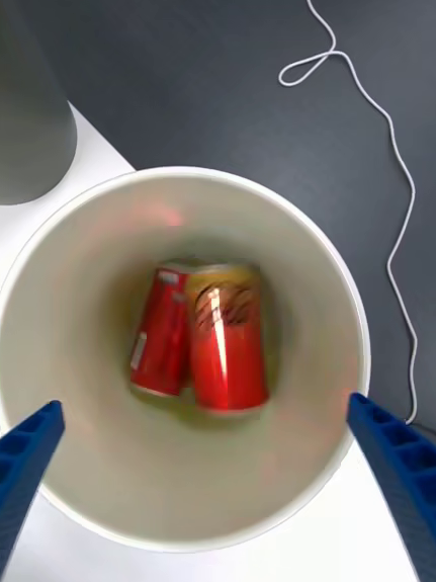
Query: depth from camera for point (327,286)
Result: The depth is 23.4 cm.
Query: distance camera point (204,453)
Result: I'd estimate 28.6 cm.
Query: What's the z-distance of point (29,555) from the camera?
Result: 41.8 cm.
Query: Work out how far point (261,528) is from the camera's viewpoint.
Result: Estimated at 20.3 cm.
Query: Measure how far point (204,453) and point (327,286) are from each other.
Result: Looks like 15.0 cm.
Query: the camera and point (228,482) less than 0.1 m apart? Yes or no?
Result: no
